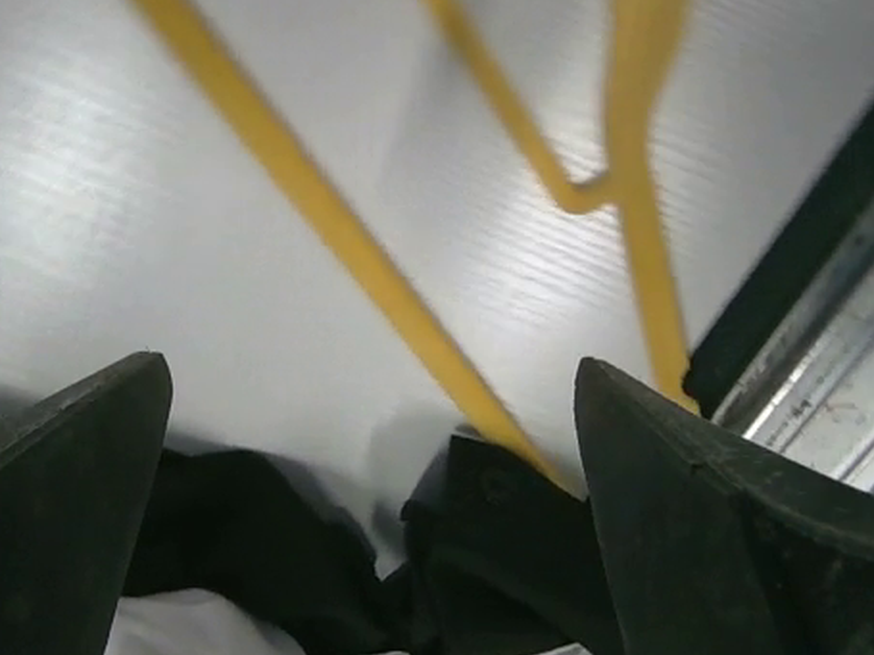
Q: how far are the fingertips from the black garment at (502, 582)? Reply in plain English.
From the end effector fingertips to the black garment at (502, 582) it is 14.0 centimetres.
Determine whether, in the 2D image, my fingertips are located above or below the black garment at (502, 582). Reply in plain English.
In the 2D image, the fingertips are above the black garment at (502, 582).
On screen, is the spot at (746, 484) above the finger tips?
No.
